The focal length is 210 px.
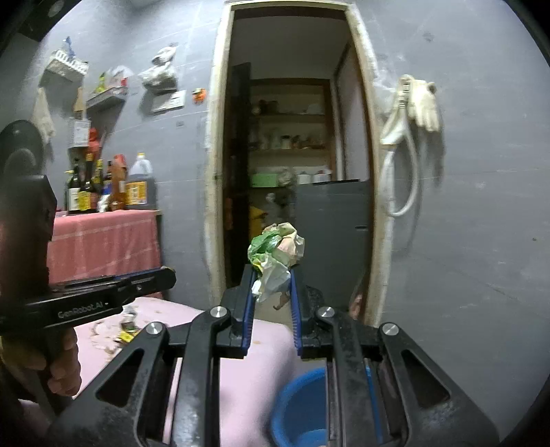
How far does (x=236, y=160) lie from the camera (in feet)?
5.446

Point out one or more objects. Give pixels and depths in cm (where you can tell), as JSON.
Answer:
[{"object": "open doorway", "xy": [292, 155], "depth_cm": 206.7}, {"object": "red-clothed counter", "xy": [103, 237], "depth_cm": 46.4}, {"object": "hose", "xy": [414, 166], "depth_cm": 63.6}, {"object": "blue bucket", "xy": [303, 406]}]

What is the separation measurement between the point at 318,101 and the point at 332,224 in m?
1.560

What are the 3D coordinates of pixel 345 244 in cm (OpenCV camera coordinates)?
(43.0, 15.0, 117.5)

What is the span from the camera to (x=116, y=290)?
0.095 metres

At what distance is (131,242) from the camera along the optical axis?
0.600m

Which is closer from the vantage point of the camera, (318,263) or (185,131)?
(185,131)

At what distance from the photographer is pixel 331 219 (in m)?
1.162

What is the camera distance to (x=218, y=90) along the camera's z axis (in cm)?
77.9

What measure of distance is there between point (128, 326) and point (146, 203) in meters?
0.549

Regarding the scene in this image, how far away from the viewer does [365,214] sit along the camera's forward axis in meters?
1.167

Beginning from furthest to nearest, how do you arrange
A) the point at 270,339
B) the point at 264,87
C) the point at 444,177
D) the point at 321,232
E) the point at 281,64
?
the point at 264,87 → the point at 281,64 → the point at 321,232 → the point at 444,177 → the point at 270,339

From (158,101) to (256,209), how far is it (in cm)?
117.2

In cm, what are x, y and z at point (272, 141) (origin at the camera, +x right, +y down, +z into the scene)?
(0.2, -78.4, 205.8)

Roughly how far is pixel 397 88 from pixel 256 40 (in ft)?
4.331

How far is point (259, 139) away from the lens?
205.6 cm

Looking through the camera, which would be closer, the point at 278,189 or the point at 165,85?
the point at 165,85

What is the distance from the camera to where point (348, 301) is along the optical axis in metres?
1.205
